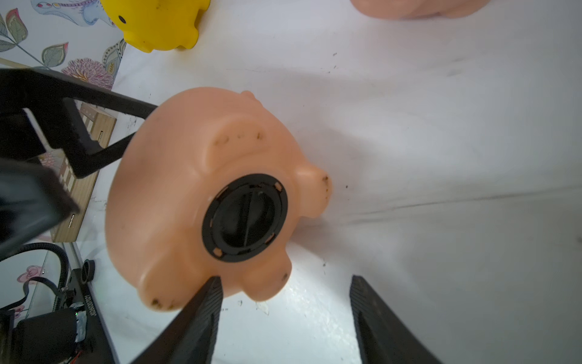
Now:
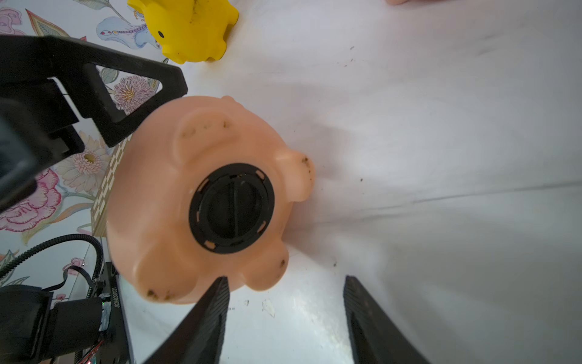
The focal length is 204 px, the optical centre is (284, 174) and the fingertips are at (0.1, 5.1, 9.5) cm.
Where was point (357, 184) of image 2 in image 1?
[343, 190]
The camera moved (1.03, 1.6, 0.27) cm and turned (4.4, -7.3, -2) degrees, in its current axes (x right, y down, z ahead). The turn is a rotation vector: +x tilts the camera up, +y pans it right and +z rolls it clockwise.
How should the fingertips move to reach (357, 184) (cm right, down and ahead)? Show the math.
In image 1: (343, 190)
Lens distortion: small
Corrected for the turn = (343, 190) rotated by (-4.4, 7.3, 2) degrees = (372, 210)
Shift in y = 210 - 184 = 26 px
Pixels from centre = 210 - 174 = 36 px
Depth = (focal length · move down - pixels from centre · move ahead) / shift = (204 · 1.6 - 36 · 0.27) / 26 = (326.4 - 9.72) / 26 = 316.68 / 26 = 12.2 cm
Right of the camera = (x - centre x) · depth / focal length = (357 - 284) · 12.2 / 204 = 4.4 cm
Down from the camera = (y - centre y) · depth / focal length = (184 - 174) · 12.2 / 204 = 0.6 cm
Offset = (right, down, depth) - fingertips = (4.4, 0.6, 12.2) - (0.1, 5.1, 9.5) = (4.3, -4.5, 2.7) cm
If I closed now, would that point be between the fingertips? no
